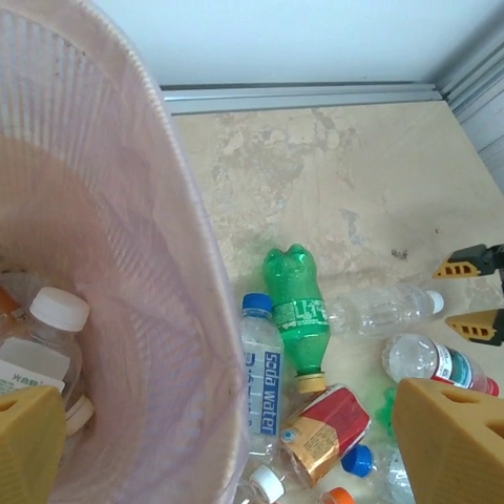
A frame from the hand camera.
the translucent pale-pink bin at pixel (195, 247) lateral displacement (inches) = left 0.4
